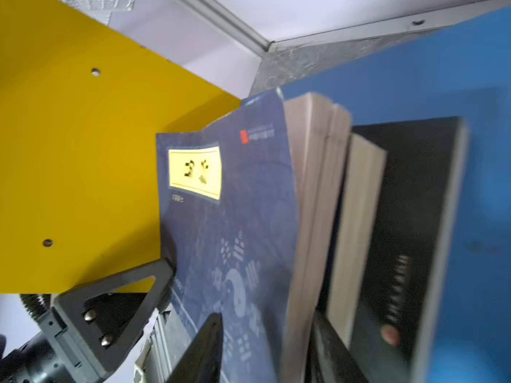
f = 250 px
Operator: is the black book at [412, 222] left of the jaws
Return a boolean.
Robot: false
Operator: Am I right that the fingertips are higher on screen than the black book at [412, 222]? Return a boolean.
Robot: false
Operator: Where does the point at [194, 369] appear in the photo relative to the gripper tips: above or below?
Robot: below
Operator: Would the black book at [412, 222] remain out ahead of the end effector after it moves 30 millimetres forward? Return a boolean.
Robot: false
